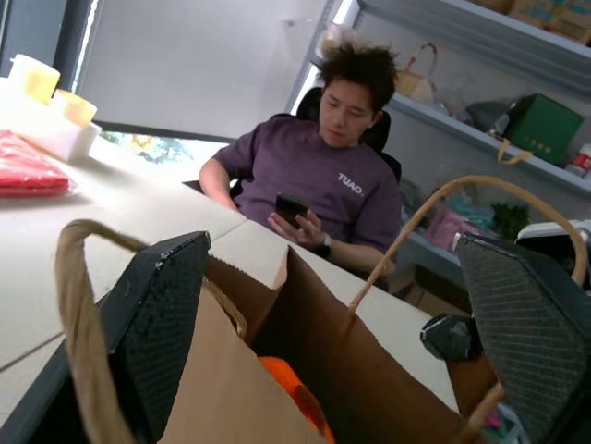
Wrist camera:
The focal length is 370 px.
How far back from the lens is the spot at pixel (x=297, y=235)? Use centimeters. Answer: That's 87.2 centimeters.
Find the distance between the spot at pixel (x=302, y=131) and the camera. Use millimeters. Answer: Maybe 1047 millimeters.
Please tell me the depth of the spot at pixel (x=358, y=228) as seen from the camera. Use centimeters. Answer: Estimated at 104.1 centimeters.
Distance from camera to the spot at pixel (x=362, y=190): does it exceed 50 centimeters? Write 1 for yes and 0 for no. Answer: 1
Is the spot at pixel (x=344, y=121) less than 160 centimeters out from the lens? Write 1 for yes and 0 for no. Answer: 1
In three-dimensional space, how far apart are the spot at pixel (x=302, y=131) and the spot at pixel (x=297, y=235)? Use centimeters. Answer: I'd say 34.1 centimeters.
